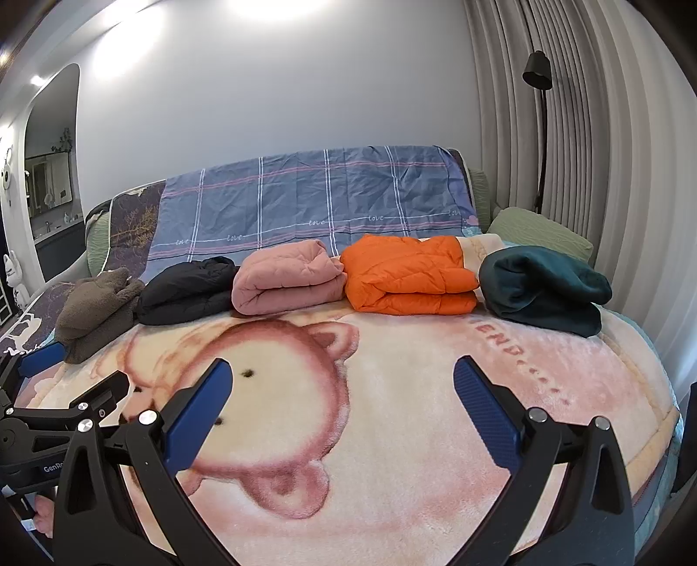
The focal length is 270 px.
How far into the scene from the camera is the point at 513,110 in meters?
0.957

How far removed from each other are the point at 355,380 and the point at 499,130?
60.05 inches

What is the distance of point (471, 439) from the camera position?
222 millimetres

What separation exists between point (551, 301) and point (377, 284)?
0.311 metres

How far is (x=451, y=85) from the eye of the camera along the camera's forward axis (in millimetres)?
1170

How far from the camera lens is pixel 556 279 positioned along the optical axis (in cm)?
33.4

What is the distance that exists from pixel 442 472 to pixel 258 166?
127.3 centimetres

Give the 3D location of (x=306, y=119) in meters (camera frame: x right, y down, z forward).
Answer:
(-0.196, -0.845, 1.180)

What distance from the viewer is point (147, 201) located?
41.84 inches

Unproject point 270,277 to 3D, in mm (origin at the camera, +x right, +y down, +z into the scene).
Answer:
(-132, -13, 466)

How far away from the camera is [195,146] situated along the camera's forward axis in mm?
1131

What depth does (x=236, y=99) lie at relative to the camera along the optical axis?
1089 mm

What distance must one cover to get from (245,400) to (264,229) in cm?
89.1

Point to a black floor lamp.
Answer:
(538, 72)

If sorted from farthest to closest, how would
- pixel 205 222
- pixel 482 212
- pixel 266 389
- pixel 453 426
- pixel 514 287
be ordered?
pixel 482 212 > pixel 205 222 > pixel 514 287 > pixel 266 389 > pixel 453 426

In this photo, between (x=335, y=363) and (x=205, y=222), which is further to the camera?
(x=205, y=222)

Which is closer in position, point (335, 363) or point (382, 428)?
point (382, 428)

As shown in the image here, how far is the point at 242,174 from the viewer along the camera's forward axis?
1108mm
